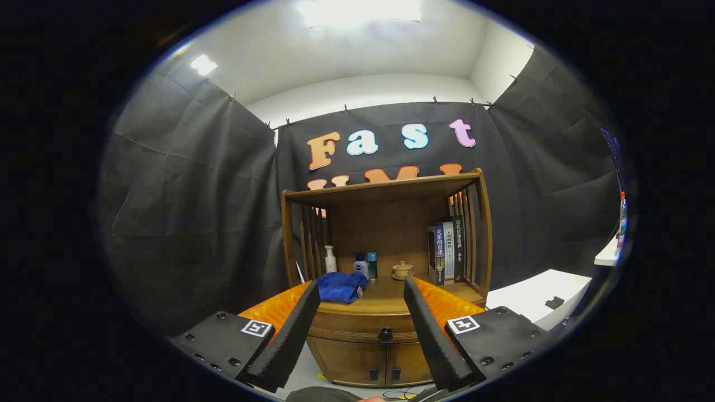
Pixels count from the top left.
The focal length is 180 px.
Prompt: Checking: how far is the surface at (236, 281) from my camera right now, in centimeters?
Response: 77 cm

Prompt: Who's closer to the camera, the folded blue cloth or the surface at (243, 250)?
Response: The folded blue cloth

Prompt: i need the depth for the wooden cabinet
Answer in centimeters.
Response: 81 cm

